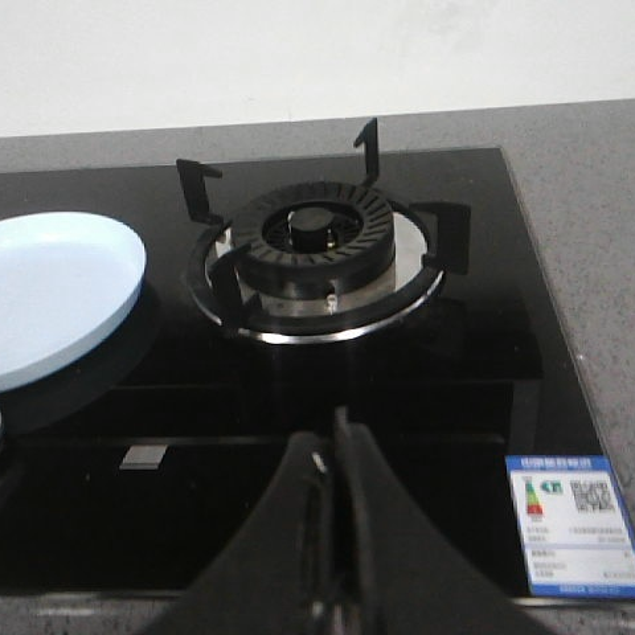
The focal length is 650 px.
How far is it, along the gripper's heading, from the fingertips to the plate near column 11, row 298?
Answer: About 31.4 centimeters.
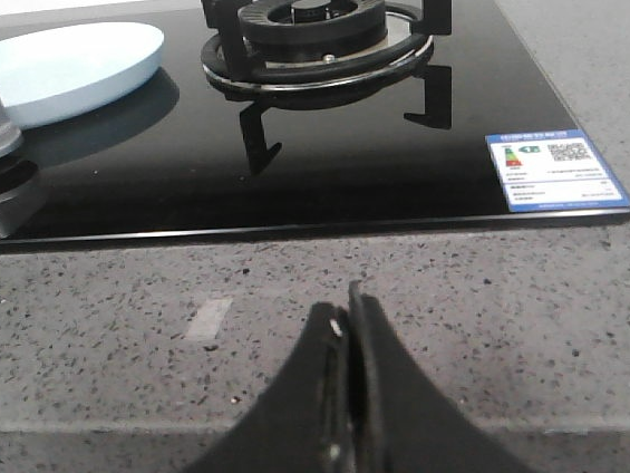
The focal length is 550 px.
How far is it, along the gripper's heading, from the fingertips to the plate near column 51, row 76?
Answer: About 33.6 centimeters.
